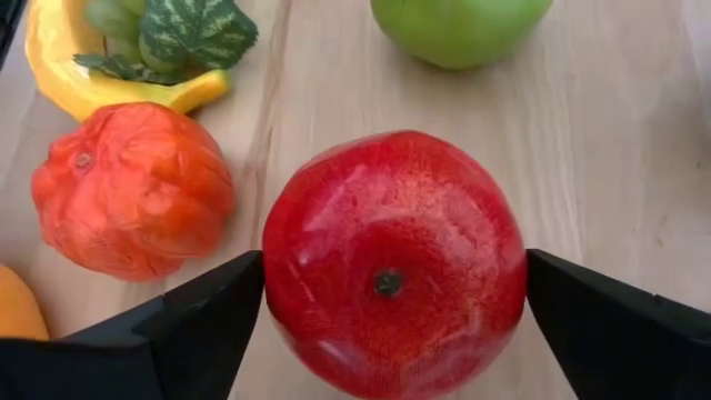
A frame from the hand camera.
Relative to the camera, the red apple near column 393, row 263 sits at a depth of 8 cm.
